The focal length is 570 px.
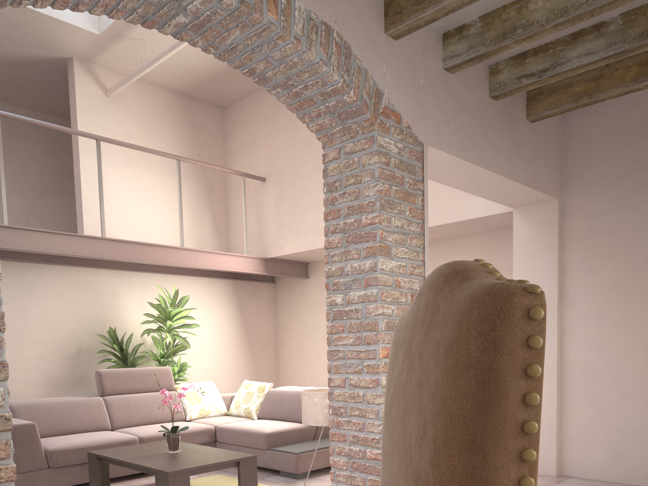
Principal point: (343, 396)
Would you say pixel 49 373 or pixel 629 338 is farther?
pixel 49 373

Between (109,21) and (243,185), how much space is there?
2.01 meters

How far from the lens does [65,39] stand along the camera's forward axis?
5.78 m

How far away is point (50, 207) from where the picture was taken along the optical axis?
7.63 m

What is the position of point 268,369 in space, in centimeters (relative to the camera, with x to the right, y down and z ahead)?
(-106, -37, 813)

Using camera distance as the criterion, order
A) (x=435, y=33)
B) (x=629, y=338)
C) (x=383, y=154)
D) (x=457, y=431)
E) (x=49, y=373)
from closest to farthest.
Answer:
1. (x=457, y=431)
2. (x=383, y=154)
3. (x=435, y=33)
4. (x=629, y=338)
5. (x=49, y=373)

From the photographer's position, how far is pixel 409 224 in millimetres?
3166

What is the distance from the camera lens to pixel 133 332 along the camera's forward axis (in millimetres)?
6311

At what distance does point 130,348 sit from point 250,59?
15.0ft

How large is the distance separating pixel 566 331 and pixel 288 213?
3.67 metres

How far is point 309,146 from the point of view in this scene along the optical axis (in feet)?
21.3

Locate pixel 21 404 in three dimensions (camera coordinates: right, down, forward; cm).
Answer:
(-275, 7, 490)

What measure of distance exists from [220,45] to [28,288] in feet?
13.8

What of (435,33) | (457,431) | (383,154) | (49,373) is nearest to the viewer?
(457,431)

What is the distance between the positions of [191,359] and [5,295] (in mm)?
2171

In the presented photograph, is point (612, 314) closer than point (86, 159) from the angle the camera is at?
Yes

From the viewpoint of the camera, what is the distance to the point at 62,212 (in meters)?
7.75

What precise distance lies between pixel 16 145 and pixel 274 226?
11.6 ft

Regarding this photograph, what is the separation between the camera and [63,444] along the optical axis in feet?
15.0

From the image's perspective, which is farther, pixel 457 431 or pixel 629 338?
pixel 629 338

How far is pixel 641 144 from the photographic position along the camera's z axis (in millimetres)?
4191

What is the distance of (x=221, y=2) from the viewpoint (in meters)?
2.27

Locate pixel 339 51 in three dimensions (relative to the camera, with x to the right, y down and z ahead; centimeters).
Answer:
(-2, -163, 271)
